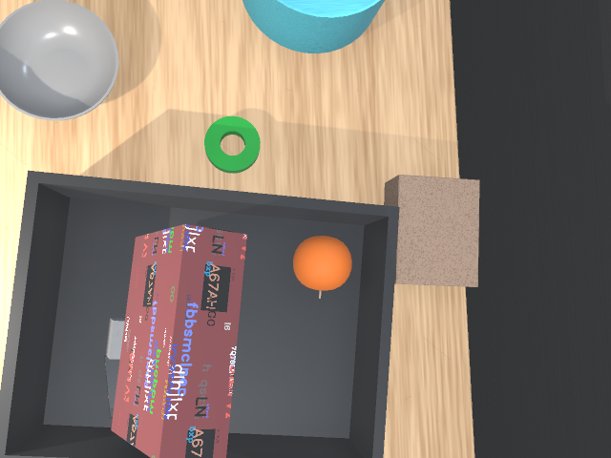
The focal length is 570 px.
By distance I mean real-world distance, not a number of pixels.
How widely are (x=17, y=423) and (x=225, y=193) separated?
1.065 feet

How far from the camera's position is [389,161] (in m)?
0.765

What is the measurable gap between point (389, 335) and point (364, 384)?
0.088 meters

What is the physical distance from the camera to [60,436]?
63.8cm

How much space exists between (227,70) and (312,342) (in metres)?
0.374

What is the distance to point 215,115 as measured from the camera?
73.9 centimetres

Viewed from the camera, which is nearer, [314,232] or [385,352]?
[385,352]

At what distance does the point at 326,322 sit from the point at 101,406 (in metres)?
0.296

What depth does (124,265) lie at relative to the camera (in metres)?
0.706

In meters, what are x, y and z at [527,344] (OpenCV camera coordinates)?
(0.495, 0.258, 1.259)

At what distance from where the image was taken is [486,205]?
4.737 ft

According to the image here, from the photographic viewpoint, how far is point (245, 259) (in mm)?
727

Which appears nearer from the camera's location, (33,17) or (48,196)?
(48,196)

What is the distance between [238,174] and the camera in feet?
2.418

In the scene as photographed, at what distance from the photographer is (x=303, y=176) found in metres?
0.748

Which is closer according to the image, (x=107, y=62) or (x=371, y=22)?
(x=107, y=62)

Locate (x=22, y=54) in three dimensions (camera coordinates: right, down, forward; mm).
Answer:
(-352, -217, 703)
